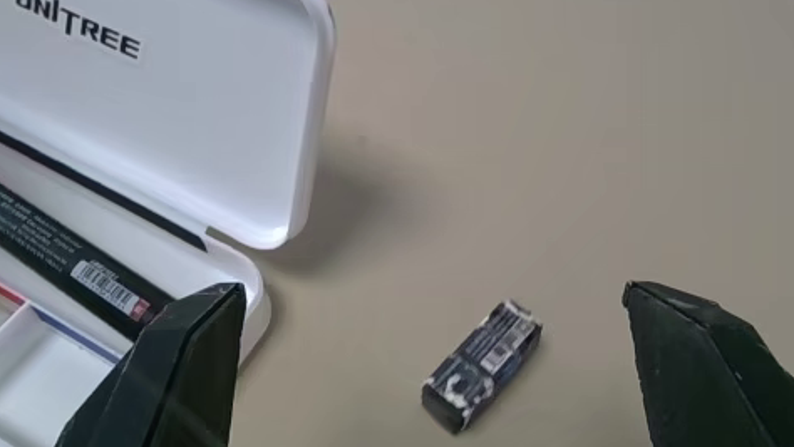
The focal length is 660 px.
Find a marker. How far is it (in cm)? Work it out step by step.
Pixel: (37, 240)
Endpoints: (22, 260), (50, 218)
Size in the image = sqrt((50 - 22)^2 + (260 - 218)^2) = 50 px
Actual size ≈ 1.6 cm
Depth = focal length * actual size / size in the image = 660 * 1.6 / 50 = 21.1 cm
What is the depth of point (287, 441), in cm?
19.4
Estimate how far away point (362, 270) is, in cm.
22.7
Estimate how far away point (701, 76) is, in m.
0.288
